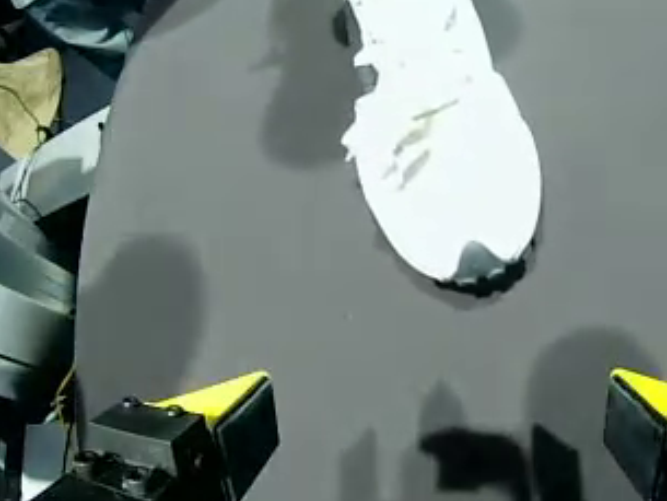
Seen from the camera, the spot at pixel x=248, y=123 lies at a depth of 375 millimetres.
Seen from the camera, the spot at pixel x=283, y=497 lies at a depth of 252 millimetres.
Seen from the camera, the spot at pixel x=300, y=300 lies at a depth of 296 millimetres.
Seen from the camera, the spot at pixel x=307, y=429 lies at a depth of 263 millimetres.
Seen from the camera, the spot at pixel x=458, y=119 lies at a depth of 236 millimetres.
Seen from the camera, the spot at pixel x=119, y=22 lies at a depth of 1169 millimetres.
